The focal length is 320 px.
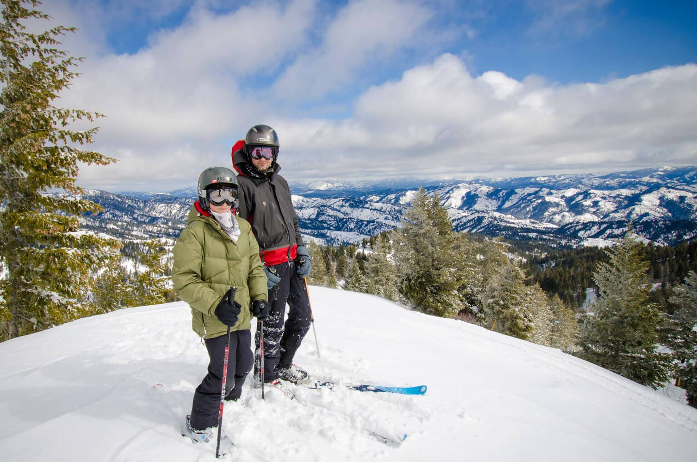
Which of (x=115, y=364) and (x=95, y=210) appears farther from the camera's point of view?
(x=95, y=210)

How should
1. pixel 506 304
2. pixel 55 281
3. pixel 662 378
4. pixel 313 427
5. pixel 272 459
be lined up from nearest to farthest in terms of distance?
pixel 272 459
pixel 313 427
pixel 55 281
pixel 662 378
pixel 506 304

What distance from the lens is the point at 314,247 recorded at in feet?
154

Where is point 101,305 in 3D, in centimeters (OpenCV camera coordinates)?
(-1265, 384, 1476)

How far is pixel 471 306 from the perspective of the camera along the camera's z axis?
26.9 meters

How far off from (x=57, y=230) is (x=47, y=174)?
1758mm

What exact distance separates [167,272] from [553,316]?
59.8 metres

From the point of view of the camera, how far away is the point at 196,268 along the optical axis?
9.96 feet

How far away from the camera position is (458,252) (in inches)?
927

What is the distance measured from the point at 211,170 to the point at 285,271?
5.26ft

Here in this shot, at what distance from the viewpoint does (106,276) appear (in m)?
11.0

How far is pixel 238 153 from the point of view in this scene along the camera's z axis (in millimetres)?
4046

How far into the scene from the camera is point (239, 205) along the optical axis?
386 centimetres

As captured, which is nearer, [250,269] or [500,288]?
[250,269]

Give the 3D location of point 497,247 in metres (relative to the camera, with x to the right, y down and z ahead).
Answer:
(12.28, 1.48, 28.44)

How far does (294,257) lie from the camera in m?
4.51

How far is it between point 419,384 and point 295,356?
2.19m

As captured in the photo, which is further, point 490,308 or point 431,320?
point 490,308

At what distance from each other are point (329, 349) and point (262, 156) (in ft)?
12.3

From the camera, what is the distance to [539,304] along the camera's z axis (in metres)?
39.4

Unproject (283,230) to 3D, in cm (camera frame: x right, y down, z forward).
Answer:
(-89, 0, 414)

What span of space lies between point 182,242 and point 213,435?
6.71 ft

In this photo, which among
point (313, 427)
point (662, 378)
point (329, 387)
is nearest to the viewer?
point (313, 427)
